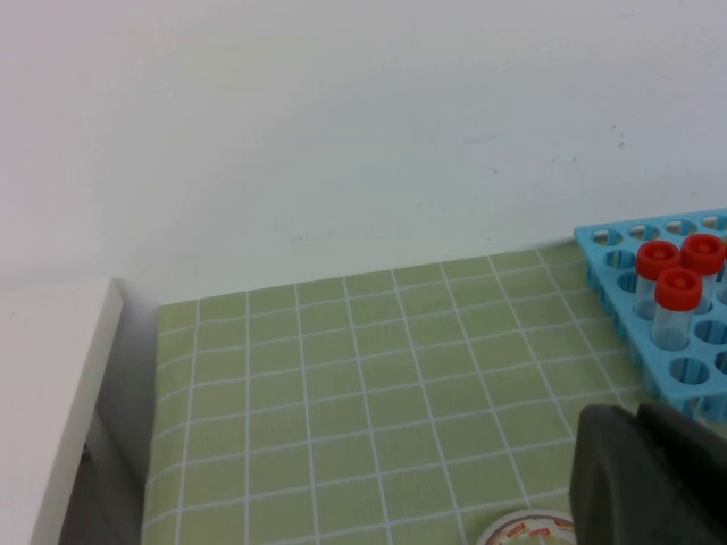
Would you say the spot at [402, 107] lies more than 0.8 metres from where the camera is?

no

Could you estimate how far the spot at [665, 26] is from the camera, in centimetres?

around 62.3 centimetres

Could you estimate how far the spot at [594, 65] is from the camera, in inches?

around 25.1 inches

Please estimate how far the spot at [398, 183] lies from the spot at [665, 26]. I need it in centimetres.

around 27.7 centimetres

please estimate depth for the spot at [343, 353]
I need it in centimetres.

around 65.9 centimetres

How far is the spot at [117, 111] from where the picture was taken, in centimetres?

around 60.8 centimetres

